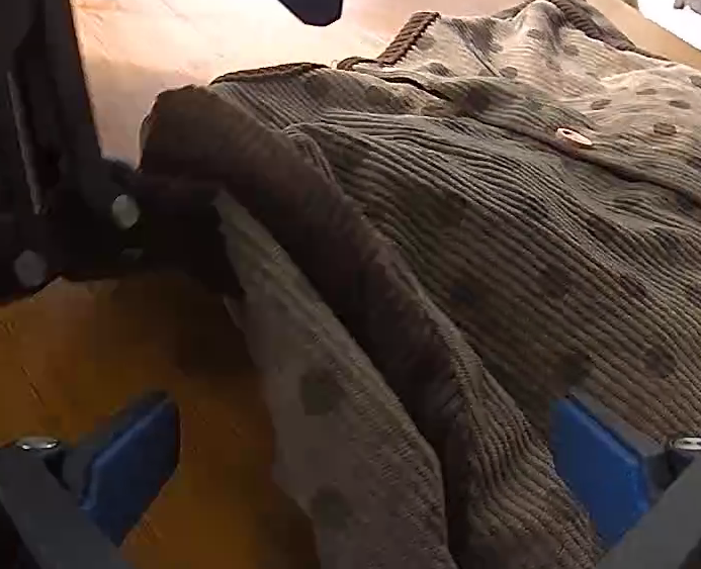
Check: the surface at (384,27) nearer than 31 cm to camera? No
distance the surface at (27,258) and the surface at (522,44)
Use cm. 28.0
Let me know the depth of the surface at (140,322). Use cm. 22.3
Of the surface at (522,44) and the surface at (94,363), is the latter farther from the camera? No
